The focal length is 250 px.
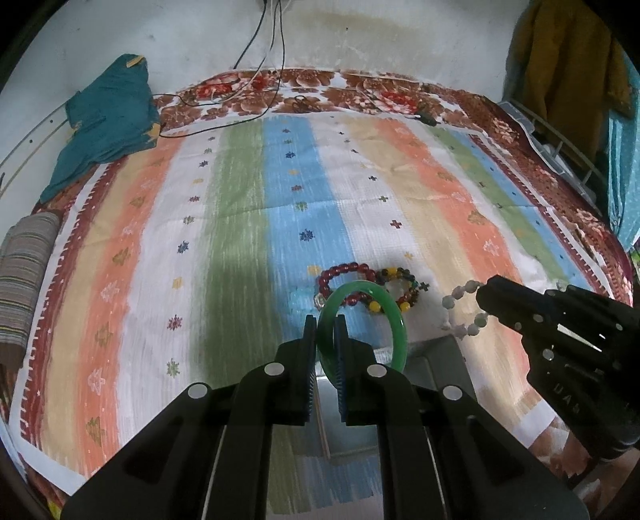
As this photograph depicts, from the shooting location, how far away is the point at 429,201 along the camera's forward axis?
0.42 meters

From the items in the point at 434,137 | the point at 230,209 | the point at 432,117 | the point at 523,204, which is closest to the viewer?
the point at 230,209

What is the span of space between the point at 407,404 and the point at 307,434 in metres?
0.19

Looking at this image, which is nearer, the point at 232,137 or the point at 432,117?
the point at 232,137

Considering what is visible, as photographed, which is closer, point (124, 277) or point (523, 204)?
point (124, 277)

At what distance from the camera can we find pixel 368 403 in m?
0.07

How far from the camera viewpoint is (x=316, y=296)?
29.8cm

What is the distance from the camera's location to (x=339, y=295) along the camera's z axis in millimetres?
130

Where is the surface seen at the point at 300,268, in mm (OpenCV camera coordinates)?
(-31, 6, 323)

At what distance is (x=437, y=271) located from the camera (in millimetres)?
335

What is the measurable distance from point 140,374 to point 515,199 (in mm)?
854

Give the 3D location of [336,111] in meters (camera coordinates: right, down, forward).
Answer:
(0.037, -0.473, 0.656)

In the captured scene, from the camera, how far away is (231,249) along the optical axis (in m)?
0.33

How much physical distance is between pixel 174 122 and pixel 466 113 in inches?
43.58

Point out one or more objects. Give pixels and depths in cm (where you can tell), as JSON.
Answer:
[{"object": "multicoloured bead bracelet", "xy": [396, 290]}, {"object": "teal garment", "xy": [108, 120]}, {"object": "grey metal box", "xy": [444, 372], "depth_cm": 21.8}, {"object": "red bead bracelet", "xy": [344, 278]}, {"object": "striped pillow", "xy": [24, 264]}, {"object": "green bangle", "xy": [394, 320]}]

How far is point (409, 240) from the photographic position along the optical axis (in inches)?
14.33

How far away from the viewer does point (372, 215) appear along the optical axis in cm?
38.7

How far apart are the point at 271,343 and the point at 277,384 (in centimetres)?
19.4
